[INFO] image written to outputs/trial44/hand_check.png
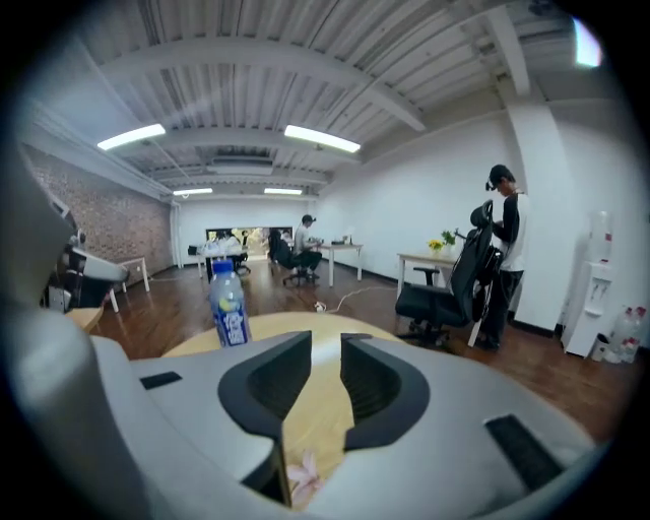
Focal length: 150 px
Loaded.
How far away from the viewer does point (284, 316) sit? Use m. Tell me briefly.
0.50 metres from the camera.
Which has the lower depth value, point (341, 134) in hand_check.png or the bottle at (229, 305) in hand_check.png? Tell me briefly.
It looks like the bottle at (229, 305) in hand_check.png is nearer.
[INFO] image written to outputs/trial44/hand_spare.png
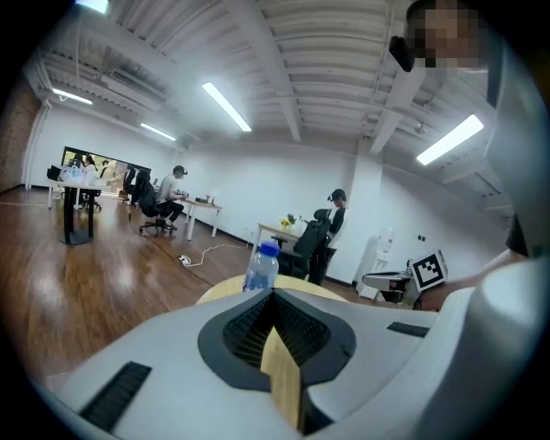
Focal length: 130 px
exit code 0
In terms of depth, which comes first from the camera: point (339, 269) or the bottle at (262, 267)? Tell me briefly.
The bottle at (262, 267).
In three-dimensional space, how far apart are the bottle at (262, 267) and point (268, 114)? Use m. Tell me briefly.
Estimated: 3.11 metres.
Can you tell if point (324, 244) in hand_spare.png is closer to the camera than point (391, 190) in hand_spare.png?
yep
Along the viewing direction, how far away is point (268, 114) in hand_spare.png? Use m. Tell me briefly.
The camera is 2.33 metres from point (268, 114) in hand_spare.png.
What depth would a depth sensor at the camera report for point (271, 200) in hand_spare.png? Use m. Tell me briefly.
That's 2.94 metres.
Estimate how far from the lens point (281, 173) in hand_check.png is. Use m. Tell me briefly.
About 4.03 metres.
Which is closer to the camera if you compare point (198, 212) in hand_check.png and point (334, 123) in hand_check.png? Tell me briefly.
Point (334, 123) in hand_check.png is nearer.
